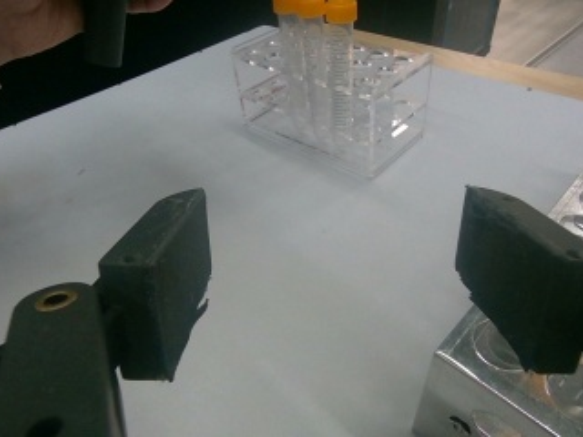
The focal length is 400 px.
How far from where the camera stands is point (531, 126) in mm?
344

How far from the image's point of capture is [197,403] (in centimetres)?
20.0

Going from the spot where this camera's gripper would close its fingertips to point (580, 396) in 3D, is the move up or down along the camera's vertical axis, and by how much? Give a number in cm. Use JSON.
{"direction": "down", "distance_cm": 4.6}

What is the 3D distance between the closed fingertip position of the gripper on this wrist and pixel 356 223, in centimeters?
17.2

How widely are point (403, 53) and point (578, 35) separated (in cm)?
258.4

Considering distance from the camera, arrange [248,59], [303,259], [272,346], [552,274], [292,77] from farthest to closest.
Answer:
[248,59], [292,77], [303,259], [272,346], [552,274]

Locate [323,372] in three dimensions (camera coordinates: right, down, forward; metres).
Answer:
(0.017, 0.080, 0.204)

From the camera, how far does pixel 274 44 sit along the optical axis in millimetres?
344

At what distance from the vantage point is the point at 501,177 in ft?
0.982

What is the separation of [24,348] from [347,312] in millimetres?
188

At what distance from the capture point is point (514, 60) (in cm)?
199.9

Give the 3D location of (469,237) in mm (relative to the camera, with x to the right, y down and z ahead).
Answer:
(44, 5, 97)

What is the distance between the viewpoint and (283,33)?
0.303 m

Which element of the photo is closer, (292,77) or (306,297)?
(306,297)

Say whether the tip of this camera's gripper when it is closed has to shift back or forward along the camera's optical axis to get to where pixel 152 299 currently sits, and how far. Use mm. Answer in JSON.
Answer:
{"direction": "back", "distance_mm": 41}

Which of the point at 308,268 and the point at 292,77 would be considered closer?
the point at 308,268

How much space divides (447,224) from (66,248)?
10.73 inches

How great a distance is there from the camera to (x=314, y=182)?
319 millimetres

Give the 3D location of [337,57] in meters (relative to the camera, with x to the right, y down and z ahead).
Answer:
(0.033, -0.114, 0.279)

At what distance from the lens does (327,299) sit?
23.7 cm

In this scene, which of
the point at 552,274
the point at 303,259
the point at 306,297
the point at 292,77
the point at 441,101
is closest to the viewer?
the point at 552,274

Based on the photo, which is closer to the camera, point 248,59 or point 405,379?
point 405,379

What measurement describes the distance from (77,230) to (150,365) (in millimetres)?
270

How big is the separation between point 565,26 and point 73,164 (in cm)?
286.2

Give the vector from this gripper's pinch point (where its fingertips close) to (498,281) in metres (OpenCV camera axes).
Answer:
(0.033, 0.008, -0.026)

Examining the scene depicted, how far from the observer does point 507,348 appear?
126mm

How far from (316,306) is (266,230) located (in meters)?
0.075
